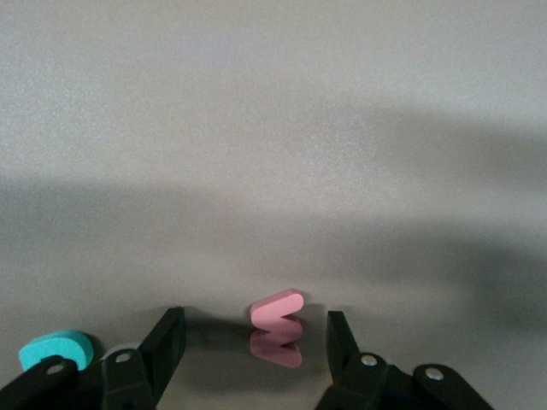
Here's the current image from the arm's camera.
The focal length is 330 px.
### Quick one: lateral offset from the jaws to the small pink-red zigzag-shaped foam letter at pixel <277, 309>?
1.1 centimetres right

